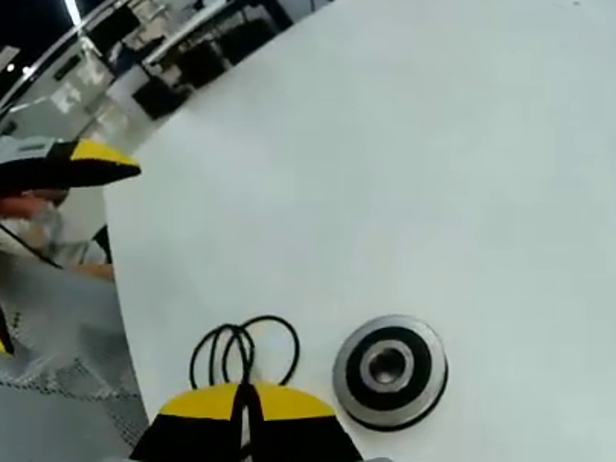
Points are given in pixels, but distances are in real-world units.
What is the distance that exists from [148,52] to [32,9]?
373.6 centimetres

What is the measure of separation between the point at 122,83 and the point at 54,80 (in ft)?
5.148

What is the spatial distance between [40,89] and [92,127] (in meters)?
1.085

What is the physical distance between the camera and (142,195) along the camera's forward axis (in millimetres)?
329

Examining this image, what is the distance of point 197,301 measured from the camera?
0.191m

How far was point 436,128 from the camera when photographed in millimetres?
199

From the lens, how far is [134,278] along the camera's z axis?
236 mm

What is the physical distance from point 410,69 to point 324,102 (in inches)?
3.51

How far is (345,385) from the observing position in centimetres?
10.7

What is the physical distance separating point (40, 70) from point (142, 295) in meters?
4.976

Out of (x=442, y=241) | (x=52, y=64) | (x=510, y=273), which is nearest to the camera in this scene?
(x=510, y=273)

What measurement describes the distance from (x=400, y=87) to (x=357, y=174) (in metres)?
0.105

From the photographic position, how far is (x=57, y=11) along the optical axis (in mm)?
2461

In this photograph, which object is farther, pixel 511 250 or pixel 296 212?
pixel 296 212

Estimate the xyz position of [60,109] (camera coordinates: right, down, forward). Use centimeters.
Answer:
(-334.3, -171.4, 324.4)

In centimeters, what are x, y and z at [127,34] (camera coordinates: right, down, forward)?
(-174.1, -202.7, 244.6)

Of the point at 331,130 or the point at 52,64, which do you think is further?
the point at 52,64

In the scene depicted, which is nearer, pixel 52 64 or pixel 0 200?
pixel 0 200

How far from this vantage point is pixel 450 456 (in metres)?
0.090

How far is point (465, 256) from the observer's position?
0.456 ft

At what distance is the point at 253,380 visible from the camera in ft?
0.469

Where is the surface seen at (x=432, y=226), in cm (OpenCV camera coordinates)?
(6.4, -0.2, 15.7)

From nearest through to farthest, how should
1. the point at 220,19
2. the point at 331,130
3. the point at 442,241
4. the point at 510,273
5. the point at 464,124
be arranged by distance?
the point at 510,273 < the point at 442,241 < the point at 464,124 < the point at 331,130 < the point at 220,19
